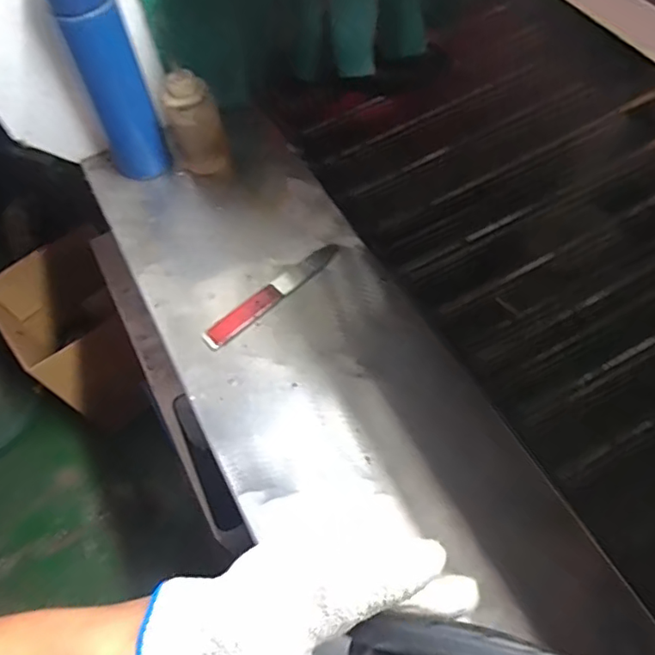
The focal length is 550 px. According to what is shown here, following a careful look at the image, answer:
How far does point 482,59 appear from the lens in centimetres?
77.0

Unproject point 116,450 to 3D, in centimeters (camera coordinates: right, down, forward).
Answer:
(-47.3, 27.7, 121.0)

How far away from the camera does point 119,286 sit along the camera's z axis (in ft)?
2.365

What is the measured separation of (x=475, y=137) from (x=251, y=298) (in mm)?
366

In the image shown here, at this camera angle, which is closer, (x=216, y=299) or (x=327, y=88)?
(x=216, y=299)

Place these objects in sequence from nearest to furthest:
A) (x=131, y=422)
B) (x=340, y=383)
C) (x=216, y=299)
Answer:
1. (x=340, y=383)
2. (x=216, y=299)
3. (x=131, y=422)

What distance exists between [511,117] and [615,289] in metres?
0.276

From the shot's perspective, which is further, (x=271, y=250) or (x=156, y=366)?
(x=156, y=366)

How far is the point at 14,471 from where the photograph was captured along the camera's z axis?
123.5 centimetres

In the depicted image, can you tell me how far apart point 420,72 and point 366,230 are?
241 millimetres

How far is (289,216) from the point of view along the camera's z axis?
1.989 feet

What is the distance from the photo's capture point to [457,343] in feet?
1.808

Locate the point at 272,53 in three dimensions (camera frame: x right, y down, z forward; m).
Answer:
(-0.068, -0.333, 0.682)

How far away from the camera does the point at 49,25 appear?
0.530 metres

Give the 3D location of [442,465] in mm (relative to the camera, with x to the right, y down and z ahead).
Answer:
(97, 118, 468)

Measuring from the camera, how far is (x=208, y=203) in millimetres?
643

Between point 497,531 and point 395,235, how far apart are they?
0.335m

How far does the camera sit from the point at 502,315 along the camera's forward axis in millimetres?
576

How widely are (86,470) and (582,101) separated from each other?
3.851 ft

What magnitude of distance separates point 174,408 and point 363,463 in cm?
26.2

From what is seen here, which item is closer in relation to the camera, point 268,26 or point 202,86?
point 202,86

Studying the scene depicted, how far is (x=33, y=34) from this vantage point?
0.540 meters

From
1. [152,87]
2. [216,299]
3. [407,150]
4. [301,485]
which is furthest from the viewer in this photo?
[407,150]
